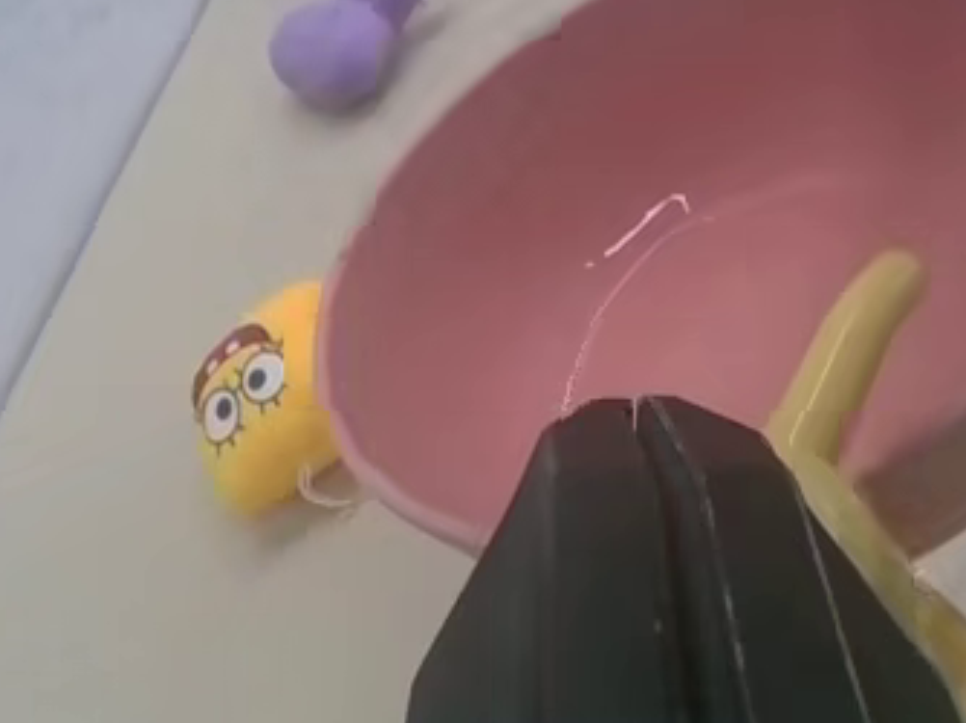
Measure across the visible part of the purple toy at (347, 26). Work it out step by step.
Physical size ≈ 5.3 cm
Opposite edges: (307, 6), (395, 50)
Size in the image = √((395 − 307)² + (50 − 6)²) = 98 px
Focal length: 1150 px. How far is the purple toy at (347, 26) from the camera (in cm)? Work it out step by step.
Distance from the camera = focal length × physical size ÷ size in the image = 1150 × 5.3 ÷ 98 = 62.2 cm
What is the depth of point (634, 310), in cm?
21.7
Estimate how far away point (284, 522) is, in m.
0.454
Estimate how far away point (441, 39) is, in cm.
61.4
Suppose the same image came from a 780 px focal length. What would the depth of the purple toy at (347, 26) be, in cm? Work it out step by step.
Distance from the camera = focal length × physical size ÷ size in the image = 780 × 5.3 ÷ 98 = 42.2 cm
